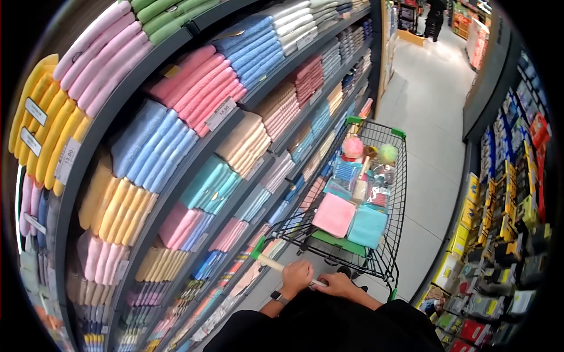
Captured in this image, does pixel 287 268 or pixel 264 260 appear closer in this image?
pixel 287 268

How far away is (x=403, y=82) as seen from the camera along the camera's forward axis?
5.780 ft

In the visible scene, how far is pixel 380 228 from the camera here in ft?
2.564

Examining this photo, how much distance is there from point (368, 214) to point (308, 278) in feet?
1.583

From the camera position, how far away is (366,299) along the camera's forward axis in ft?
1.305

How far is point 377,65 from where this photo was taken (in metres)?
1.179

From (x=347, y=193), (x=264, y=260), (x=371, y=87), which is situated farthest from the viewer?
(x=371, y=87)

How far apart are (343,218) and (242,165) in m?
0.546

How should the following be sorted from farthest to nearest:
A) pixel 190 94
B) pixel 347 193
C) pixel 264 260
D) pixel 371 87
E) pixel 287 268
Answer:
pixel 371 87
pixel 347 193
pixel 264 260
pixel 287 268
pixel 190 94

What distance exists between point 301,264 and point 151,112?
59.4cm

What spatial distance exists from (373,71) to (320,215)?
4.481 ft

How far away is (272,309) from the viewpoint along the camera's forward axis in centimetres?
44.4

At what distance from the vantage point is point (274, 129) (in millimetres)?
690

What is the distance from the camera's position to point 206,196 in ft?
1.864

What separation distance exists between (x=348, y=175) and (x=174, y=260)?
3.157ft

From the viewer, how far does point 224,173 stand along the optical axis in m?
0.584

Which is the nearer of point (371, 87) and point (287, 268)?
point (287, 268)

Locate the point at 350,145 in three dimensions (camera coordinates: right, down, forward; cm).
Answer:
(41.0, -21.8, 99.2)

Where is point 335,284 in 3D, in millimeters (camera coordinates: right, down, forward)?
(166, 305, 461)

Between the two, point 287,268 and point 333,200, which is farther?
point 333,200

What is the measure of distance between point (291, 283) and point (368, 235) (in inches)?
20.30

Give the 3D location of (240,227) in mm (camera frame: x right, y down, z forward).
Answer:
(-201, 228, 882)

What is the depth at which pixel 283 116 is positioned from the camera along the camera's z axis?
69.4cm
